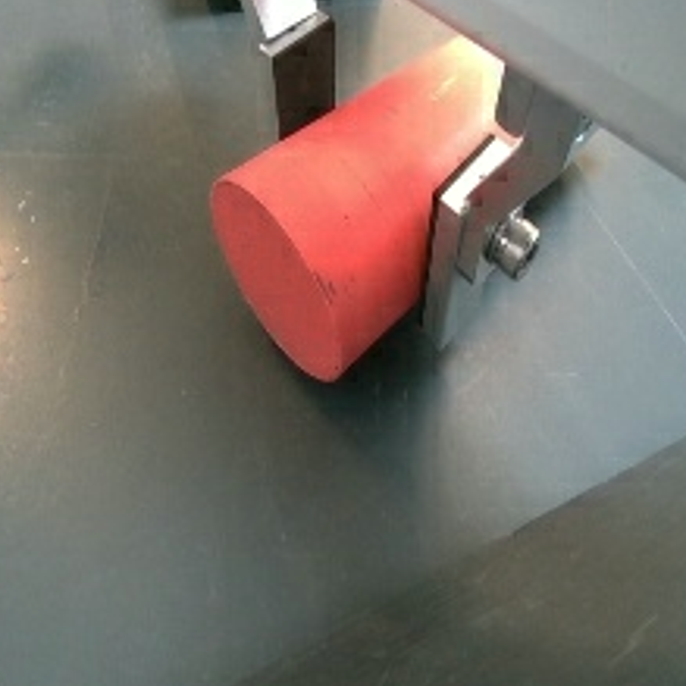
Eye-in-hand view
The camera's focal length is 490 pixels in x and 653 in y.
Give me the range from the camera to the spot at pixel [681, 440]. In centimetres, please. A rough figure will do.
14cm
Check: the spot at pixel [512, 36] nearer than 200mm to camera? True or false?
True
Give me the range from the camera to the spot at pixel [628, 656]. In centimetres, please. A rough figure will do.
8cm
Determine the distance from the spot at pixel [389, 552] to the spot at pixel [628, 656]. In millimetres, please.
55mm
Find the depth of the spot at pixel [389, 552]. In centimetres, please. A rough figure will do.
12cm
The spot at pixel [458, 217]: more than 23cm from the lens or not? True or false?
False
